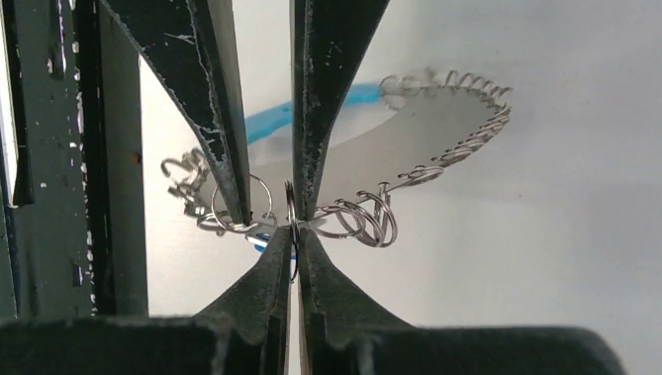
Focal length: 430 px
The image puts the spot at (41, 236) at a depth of thirty centimetres.
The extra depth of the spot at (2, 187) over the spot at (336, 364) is twenty-four centimetres.
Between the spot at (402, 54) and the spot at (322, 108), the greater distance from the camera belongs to the spot at (402, 54).
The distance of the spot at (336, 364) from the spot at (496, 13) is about twenty-eight centimetres.
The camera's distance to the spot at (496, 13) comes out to twenty-seven centimetres.
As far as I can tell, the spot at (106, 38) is twenty-eight centimetres from the camera.
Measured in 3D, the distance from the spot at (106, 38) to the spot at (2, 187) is thirteen centimetres.
